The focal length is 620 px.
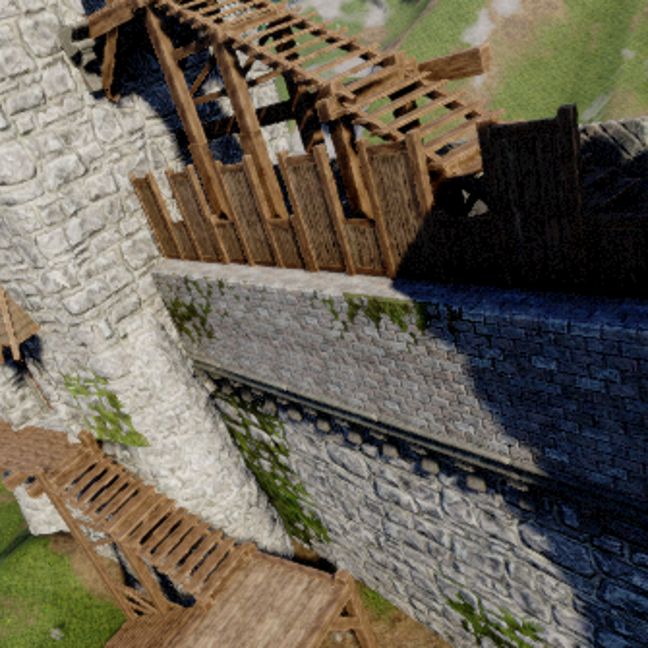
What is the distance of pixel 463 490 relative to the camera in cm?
1156

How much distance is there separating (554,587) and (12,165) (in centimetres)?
1341

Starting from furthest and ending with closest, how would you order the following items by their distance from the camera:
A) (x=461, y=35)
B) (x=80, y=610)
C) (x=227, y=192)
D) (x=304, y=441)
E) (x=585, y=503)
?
(x=461, y=35)
(x=80, y=610)
(x=304, y=441)
(x=227, y=192)
(x=585, y=503)

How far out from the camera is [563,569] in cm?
1062

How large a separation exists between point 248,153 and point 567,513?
8.75 meters

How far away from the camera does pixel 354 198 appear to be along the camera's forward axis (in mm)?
11119

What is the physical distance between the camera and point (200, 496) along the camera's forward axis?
16.0m

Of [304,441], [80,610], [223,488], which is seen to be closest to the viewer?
[304,441]

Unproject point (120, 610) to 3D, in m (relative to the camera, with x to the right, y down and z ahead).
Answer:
(-6.77, 9.55, 19.00)

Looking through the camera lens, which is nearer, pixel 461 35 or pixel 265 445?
pixel 265 445

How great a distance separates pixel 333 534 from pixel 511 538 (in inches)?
264

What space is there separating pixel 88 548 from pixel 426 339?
1257cm

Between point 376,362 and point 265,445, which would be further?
point 265,445

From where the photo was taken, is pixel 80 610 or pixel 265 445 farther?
pixel 80 610

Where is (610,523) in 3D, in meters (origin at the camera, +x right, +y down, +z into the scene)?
(4.16, 2.99, 9.39)

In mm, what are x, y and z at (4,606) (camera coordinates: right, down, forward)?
(-11030, 9752, 19276)

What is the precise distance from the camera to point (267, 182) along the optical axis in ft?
42.0

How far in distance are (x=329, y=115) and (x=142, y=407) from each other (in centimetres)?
878

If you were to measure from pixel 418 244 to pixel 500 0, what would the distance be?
69402mm

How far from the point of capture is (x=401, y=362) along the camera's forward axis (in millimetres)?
10203

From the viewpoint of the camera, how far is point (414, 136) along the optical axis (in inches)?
344

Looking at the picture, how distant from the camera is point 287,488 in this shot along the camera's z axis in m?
17.6

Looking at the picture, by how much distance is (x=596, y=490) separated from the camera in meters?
8.50
